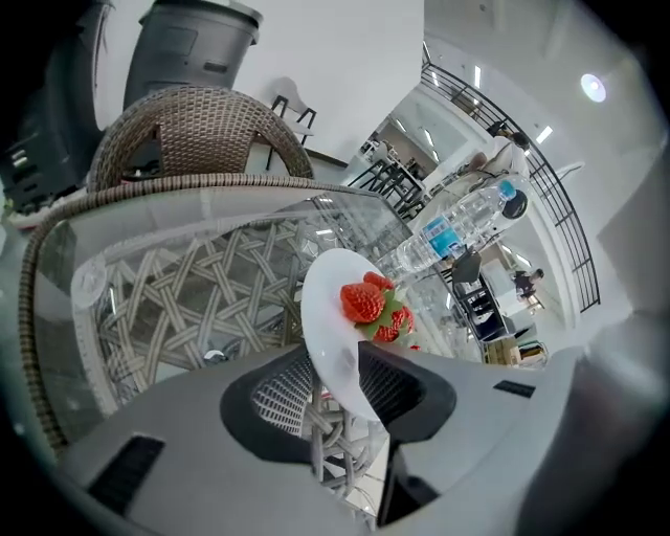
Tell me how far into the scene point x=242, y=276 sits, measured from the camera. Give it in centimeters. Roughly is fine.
About 11 centimeters.
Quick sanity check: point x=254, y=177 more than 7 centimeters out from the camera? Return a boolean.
True
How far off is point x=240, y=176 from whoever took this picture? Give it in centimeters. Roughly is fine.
About 14 centimeters.
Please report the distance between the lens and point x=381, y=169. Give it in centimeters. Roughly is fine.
About 176 centimeters.
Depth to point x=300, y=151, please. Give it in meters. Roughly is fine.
About 0.41 meters.
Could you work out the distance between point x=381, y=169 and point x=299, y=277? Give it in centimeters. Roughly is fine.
About 213 centimeters.
